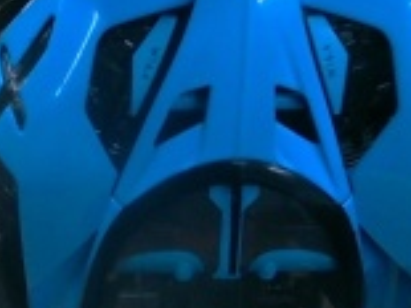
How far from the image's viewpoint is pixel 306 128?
6.8 cm

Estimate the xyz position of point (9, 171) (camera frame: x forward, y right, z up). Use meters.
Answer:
(0.070, -0.024, -0.002)

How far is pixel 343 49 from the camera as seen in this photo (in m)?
0.068

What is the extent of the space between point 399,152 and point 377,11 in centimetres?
1.6

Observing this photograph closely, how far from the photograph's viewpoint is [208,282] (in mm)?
73

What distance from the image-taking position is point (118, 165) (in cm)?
7.0

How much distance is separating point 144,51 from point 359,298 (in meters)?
0.042

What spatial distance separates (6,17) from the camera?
0.069 metres

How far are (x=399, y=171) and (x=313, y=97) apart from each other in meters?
0.014

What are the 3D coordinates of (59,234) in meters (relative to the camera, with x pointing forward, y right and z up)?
(0.073, -0.019, -0.010)

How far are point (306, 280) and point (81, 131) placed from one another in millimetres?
34

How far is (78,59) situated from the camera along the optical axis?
0.066 metres

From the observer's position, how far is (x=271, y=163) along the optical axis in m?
0.067

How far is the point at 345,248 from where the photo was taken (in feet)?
0.238

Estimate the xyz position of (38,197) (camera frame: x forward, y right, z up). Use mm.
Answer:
(71, -21, -6)

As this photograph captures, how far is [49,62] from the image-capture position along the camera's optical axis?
6.6 centimetres

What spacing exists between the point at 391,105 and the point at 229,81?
19 mm

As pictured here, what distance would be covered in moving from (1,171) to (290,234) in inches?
1.44
